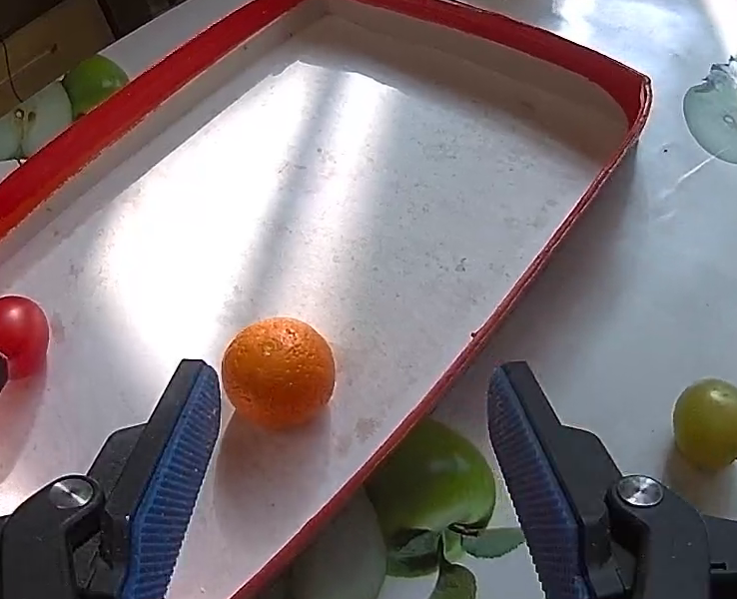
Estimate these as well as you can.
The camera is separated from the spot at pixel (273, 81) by 29.7 centimetres.
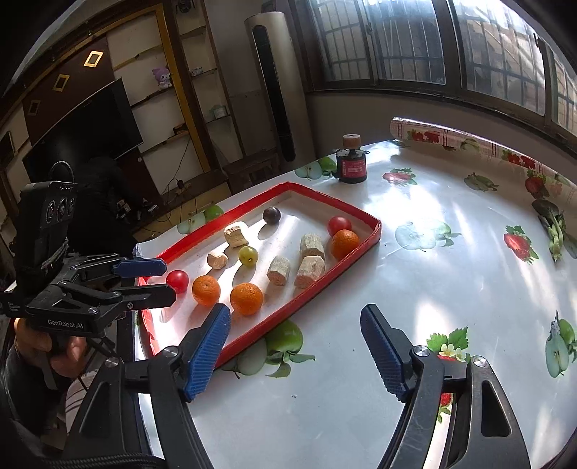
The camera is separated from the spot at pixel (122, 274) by 17.6 centimetres.
